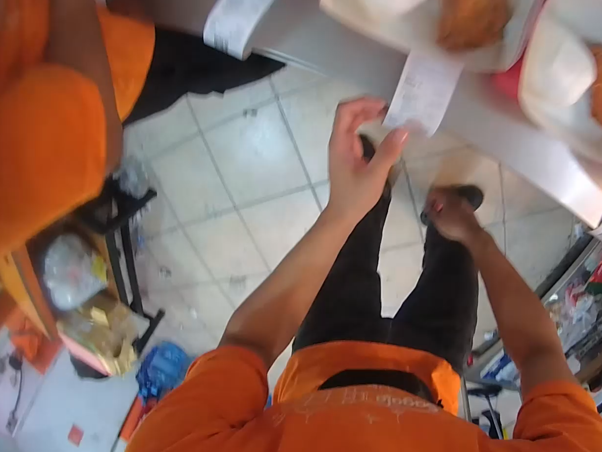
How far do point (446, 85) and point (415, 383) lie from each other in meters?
0.425

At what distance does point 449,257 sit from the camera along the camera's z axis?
0.643m

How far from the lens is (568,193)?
266 millimetres

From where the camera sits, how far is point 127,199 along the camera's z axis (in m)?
1.432

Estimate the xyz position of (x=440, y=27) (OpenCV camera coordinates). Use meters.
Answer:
(0.117, -0.181, 0.207)

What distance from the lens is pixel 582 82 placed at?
0.161 meters

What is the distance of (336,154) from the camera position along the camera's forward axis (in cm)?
31.9

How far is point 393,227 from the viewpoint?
1283 millimetres

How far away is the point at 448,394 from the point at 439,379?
4.2 centimetres

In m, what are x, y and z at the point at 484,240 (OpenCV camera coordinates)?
(0.301, 0.027, 0.432)

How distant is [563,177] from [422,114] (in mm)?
200

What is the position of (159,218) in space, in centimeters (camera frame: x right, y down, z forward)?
(-81.1, -3.9, 158.3)

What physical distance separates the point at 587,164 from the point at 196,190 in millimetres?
1466

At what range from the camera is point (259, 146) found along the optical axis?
122.7cm

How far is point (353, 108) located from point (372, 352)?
40.8 centimetres

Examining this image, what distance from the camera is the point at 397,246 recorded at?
4.343 feet

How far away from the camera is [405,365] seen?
1.540 feet
